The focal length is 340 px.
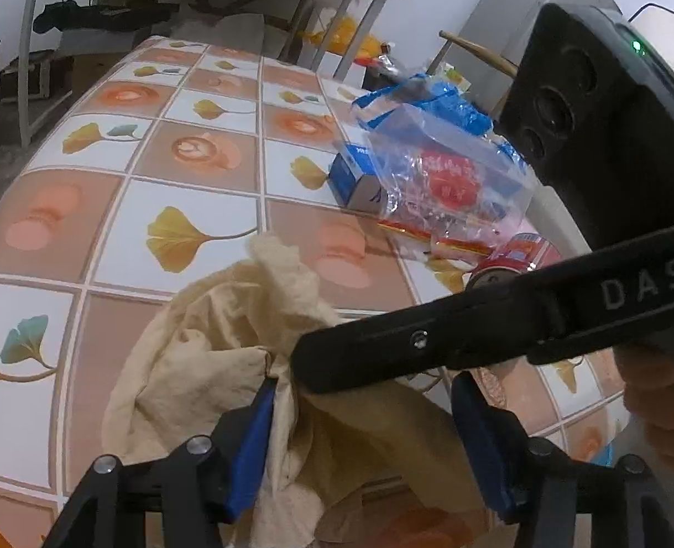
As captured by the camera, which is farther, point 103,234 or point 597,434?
point 597,434

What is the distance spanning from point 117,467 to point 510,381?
225 millimetres

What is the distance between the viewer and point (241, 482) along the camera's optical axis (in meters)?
0.069

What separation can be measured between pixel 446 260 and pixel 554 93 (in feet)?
0.661

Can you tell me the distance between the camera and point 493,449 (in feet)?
0.230

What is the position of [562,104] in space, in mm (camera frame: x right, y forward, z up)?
(63, 72, 50)

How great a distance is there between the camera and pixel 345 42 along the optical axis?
1601mm

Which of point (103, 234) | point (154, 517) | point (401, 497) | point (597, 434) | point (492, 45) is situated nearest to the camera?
point (154, 517)

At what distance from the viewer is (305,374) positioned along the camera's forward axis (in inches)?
3.65

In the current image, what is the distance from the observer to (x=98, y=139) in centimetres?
20.1

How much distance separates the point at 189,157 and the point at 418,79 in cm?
21.3

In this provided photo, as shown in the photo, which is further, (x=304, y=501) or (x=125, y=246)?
(x=125, y=246)

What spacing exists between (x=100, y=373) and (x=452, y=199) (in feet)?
0.790

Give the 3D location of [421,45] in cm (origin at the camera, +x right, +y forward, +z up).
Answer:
(51.5, 181.1, 151.9)

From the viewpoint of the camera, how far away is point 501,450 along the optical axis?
0.068m

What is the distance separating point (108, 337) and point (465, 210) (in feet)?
0.806

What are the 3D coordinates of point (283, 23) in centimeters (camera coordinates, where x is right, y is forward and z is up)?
(-28.6, 131.9, 123.2)

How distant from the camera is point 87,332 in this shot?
0.117 m

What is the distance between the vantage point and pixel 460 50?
1727 millimetres

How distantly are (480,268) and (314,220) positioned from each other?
0.385ft

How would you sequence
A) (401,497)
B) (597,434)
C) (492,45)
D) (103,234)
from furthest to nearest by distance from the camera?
(492,45) → (597,434) → (103,234) → (401,497)

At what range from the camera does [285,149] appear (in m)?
0.291

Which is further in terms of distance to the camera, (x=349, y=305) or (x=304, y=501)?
(x=349, y=305)
